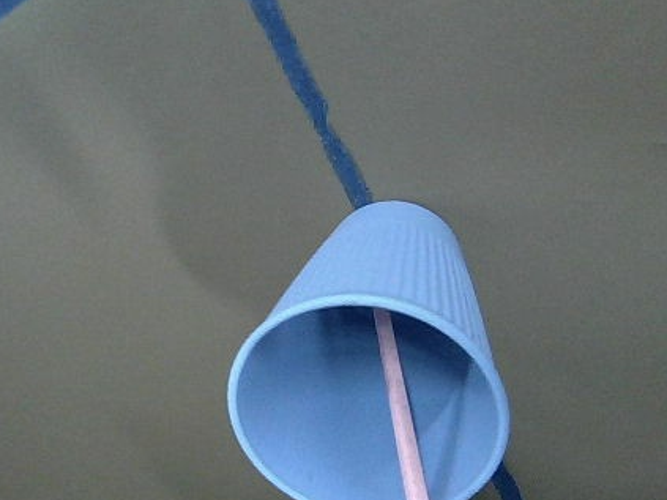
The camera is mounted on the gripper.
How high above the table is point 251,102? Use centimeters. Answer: 0.0
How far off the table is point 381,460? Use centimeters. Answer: 8.5
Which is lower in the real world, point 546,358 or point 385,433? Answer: point 546,358
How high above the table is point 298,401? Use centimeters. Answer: 7.6
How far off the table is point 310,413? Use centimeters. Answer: 7.6
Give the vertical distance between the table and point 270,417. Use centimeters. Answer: 9.1
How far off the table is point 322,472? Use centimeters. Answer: 9.6
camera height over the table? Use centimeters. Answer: 28.0
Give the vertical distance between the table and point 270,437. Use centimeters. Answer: 9.6
